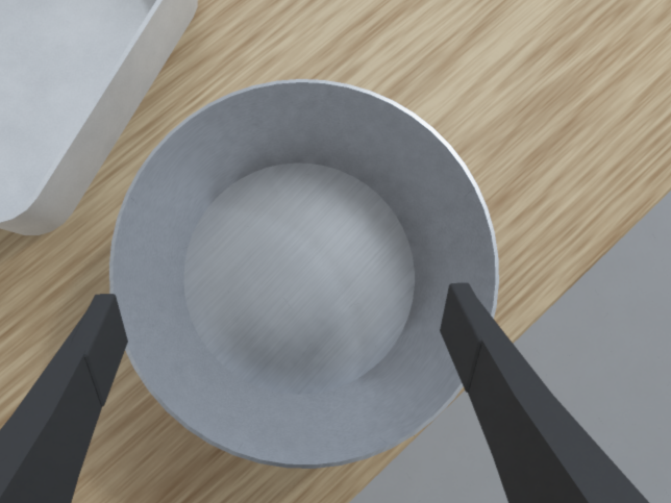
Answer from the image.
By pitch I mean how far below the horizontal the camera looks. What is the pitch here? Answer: 81 deg.
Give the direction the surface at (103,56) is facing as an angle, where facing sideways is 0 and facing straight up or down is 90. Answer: 90 deg.
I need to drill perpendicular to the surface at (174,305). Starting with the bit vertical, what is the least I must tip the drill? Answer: 73 deg.
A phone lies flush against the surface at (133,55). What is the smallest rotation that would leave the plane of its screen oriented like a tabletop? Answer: 89 deg.
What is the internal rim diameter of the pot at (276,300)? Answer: 151 mm.
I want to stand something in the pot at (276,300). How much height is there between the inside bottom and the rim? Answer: 71 mm.
